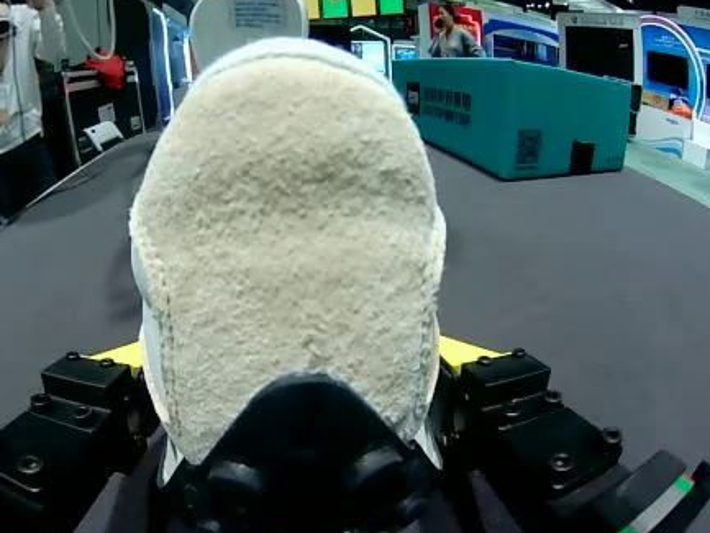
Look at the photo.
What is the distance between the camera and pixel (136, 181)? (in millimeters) The camera is 390 mm from pixel (136, 181).
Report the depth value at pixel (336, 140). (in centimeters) The camera is 5.9 cm from pixel (336, 140).
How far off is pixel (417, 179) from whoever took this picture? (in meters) 0.067 m.
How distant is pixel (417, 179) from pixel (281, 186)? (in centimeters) 2.7 cm or so.
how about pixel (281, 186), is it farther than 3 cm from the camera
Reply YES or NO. YES
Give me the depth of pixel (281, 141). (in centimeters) About 5.6 cm.
